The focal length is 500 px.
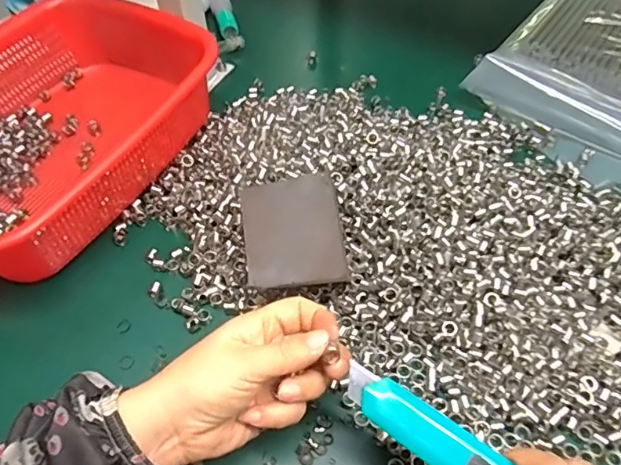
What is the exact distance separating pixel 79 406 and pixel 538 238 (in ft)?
1.088

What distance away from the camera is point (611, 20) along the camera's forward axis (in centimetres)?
58.7

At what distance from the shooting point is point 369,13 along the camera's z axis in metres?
0.746

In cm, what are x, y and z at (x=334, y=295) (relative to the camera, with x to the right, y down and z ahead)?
(1.8, 4.8, 37.2)

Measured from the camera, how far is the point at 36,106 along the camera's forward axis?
1.722 ft

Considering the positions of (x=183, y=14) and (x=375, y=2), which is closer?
(x=183, y=14)

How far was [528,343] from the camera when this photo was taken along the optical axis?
0.343 m

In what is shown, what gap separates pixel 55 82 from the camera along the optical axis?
54.7 cm

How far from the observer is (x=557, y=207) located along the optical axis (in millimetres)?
409

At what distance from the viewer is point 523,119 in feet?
1.715

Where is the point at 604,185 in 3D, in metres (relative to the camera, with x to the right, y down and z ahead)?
(0.274, -0.043, 0.469)

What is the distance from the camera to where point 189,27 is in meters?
0.491

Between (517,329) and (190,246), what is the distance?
258 mm

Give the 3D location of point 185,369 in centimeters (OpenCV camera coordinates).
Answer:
(-6.7, 7.4, 26.6)

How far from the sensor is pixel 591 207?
1.414 feet

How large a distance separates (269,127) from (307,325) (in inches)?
9.15

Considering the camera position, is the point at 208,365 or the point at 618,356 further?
the point at 618,356

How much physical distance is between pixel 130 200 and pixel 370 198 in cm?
20.8

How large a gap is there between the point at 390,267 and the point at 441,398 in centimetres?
10.1

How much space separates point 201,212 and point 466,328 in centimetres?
23.4

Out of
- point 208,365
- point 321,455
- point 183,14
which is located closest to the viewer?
point 208,365

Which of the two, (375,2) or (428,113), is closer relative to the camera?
(428,113)

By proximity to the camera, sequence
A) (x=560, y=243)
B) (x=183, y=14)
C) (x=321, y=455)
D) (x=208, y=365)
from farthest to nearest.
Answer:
(x=183, y=14) > (x=560, y=243) > (x=321, y=455) > (x=208, y=365)
